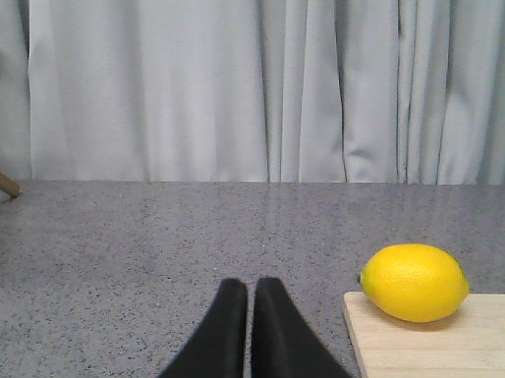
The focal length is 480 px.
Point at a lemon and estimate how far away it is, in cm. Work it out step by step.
Pixel: (416, 282)
Opposite edges: (386, 311), (446, 251)
Size in pixels = sqrt((446 - 386)^2 + (311 - 251)^2) = 85 px
Actual size: about 7.2 cm
Depth = focal length * actual size / size in pixels = 480 * 7.2 / 85 = 40.7 cm
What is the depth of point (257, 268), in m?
0.53
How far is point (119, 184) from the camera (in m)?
0.75
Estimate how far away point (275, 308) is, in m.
0.10
